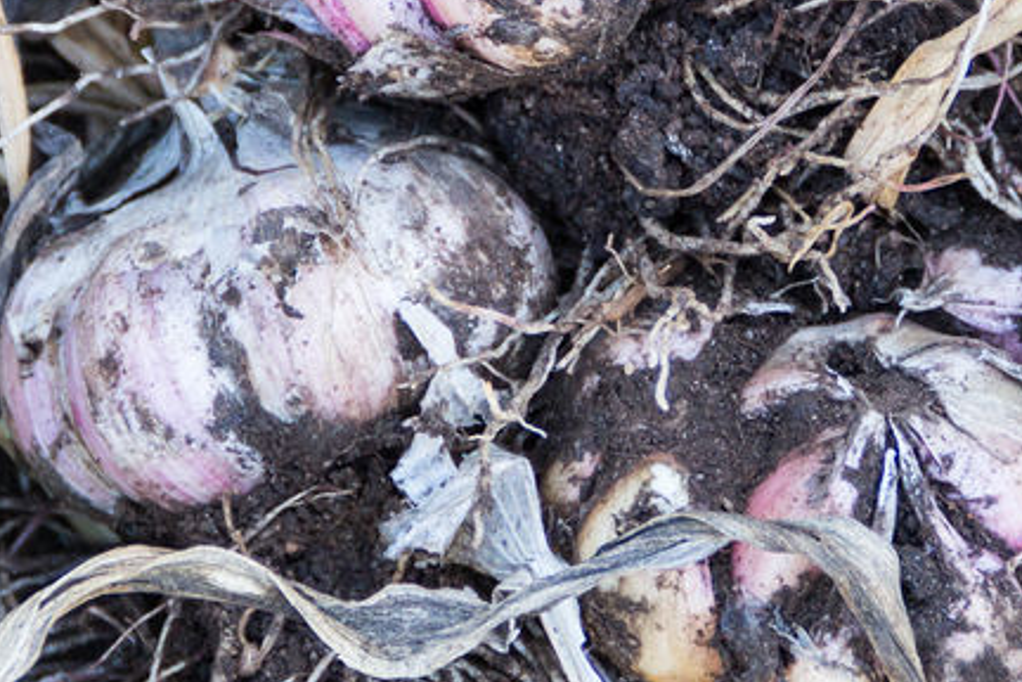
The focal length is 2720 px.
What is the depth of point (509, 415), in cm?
27.9
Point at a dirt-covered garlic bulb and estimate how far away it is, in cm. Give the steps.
Location: (254, 313)
Edge pixels: (5, 410), (526, 209)
Size in pixels = sqrt((526 - 5)**2 + (410 - 209)**2) = 558 px
True size ~ 5.8 cm
Depth = focal length * true size / size in pixels = 2720 * 5.8 / 558 = 28.3 cm
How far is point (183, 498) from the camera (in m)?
0.284
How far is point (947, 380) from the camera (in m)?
0.281
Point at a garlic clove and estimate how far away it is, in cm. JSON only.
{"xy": [661, 595], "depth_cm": 27.7}
